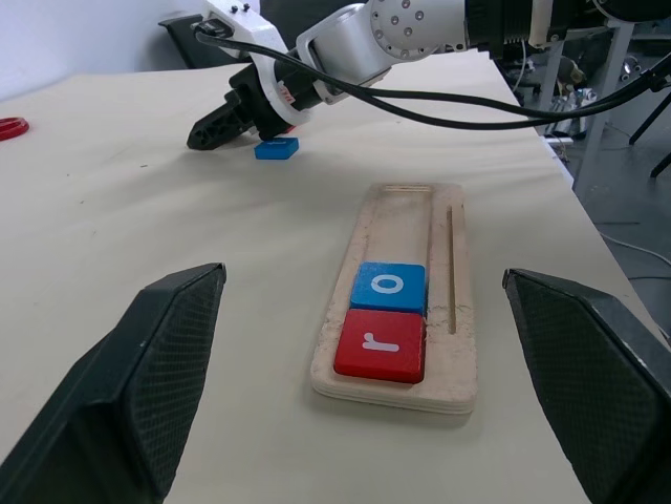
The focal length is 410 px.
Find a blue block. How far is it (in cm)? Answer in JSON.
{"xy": [276, 148], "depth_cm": 33.4}
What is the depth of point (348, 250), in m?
0.213
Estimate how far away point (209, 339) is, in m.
0.087
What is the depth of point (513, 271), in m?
0.100
